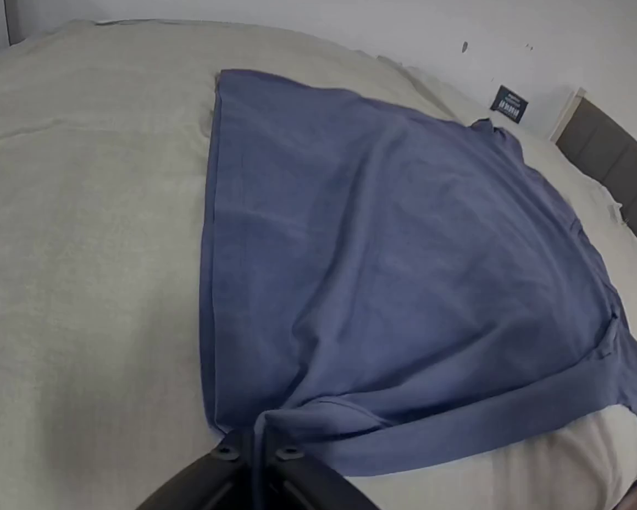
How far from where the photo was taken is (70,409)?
0.314 feet

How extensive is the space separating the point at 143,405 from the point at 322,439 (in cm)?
8.2

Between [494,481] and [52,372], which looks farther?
[494,481]

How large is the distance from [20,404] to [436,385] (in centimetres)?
21.4

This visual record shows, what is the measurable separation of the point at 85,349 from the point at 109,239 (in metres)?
0.071

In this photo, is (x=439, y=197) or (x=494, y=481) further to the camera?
(x=439, y=197)

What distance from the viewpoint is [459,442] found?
14.4 cm

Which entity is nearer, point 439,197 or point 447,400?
point 447,400

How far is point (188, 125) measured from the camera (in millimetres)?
259

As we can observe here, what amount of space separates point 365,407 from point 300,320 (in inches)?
2.15

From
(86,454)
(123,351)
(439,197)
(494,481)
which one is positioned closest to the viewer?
(86,454)

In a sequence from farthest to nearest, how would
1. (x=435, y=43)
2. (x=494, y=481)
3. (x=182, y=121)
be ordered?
(x=435, y=43) > (x=182, y=121) > (x=494, y=481)

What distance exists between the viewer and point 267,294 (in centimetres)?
16.1

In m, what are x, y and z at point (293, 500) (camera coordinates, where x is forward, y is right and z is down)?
(0.062, -0.003, 0.061)

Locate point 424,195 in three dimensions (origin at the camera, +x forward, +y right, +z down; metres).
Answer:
(0.298, 0.104, -0.058)

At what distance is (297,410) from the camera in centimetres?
12.1

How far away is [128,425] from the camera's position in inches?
4.09

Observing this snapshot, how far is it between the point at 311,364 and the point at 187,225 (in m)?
0.114

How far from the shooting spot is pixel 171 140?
23.6 centimetres

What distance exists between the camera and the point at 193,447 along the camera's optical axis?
0.109 m

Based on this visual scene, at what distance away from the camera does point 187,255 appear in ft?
0.553

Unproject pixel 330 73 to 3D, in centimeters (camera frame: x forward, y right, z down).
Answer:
(51.4, 3.5, -32.6)

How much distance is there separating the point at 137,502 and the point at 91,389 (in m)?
0.056
